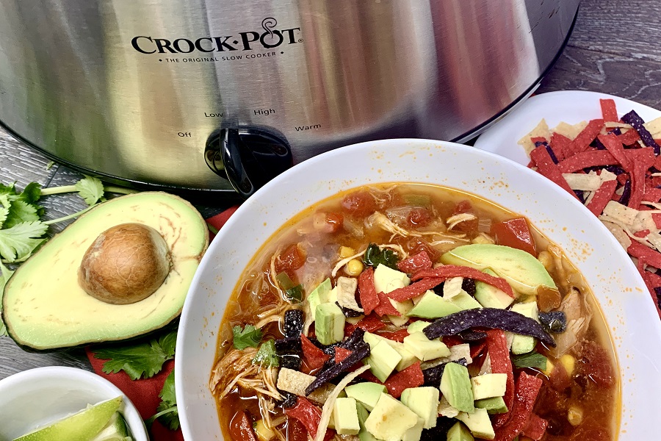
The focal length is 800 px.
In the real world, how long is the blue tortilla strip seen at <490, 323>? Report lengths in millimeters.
About 53mm.
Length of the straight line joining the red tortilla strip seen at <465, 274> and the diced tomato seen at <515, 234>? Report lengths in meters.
About 0.04m.
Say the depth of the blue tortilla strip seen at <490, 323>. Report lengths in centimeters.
About 32cm.
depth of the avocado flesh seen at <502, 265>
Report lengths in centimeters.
About 34cm.
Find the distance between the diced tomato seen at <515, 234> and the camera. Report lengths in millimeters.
About 354mm.
